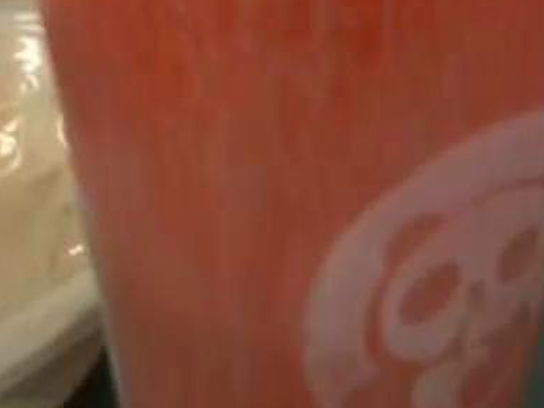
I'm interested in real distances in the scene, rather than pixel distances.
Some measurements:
point 50,326 / point 93,370 distance: 8.5 cm
point 84,393 depth (from camera): 23.9 cm
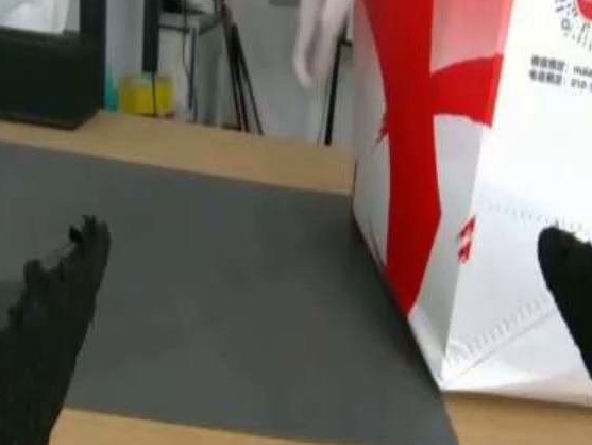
point 131,411 / the black tissue box seen at 12,68 distance: 54.7 cm
point 552,423 depth (from camera): 38.0 cm
